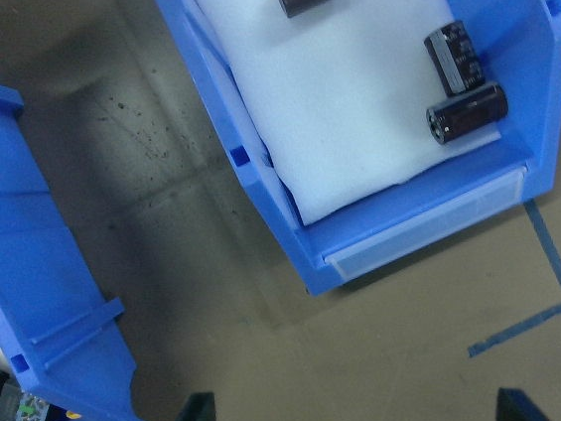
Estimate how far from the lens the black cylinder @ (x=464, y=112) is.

around 13.6 inches

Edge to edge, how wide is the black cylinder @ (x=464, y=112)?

around 1.1 inches

